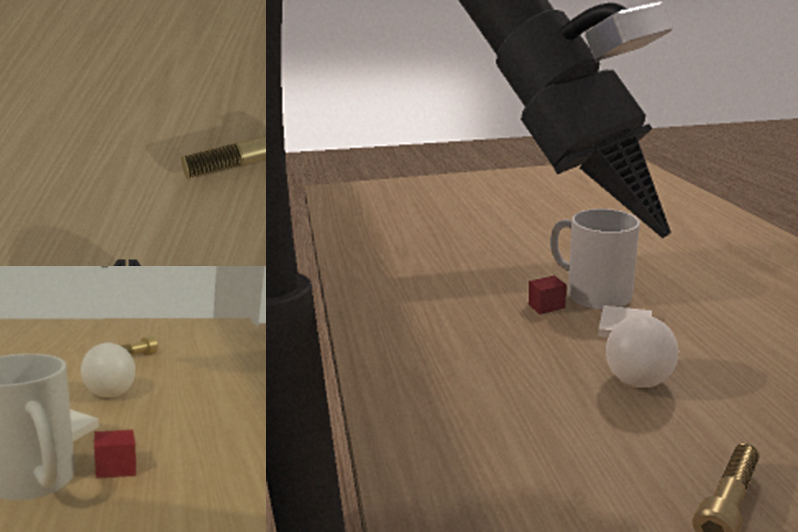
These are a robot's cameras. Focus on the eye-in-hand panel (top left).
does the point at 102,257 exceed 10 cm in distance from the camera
yes
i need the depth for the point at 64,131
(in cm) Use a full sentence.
Along the camera's viewing axis, the point at 64,131 is 37.3 cm out.
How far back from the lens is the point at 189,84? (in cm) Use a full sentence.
The camera sees the point at 189,84 at a depth of 39.0 cm.
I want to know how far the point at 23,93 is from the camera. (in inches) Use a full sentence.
The point at 23,93 lies at roughly 15.8 in from the camera.
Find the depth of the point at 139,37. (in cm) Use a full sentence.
The camera is separated from the point at 139,37 by 42.9 cm.
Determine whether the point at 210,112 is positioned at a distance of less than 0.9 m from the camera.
yes
